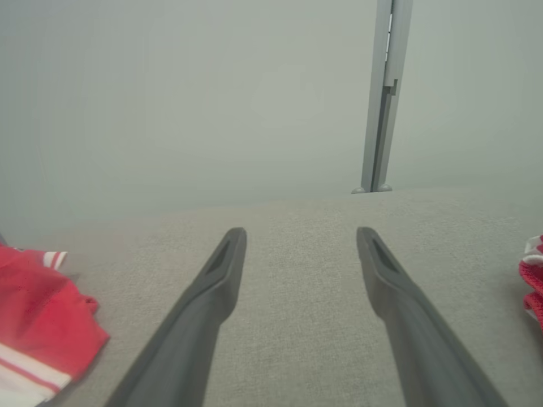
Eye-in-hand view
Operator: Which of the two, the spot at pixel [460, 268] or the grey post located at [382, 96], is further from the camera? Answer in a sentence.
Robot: Comparing the spot at pixel [460, 268] with the grey post located at [382, 96], the object at greater depth is the grey post located at [382, 96].
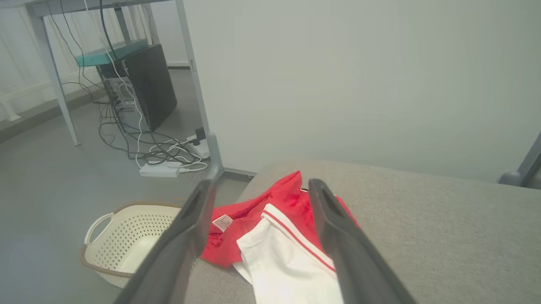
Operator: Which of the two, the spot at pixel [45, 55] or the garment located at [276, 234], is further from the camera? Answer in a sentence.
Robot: Comparing the spot at pixel [45, 55] with the garment located at [276, 234], the object at greater depth is the spot at pixel [45, 55].
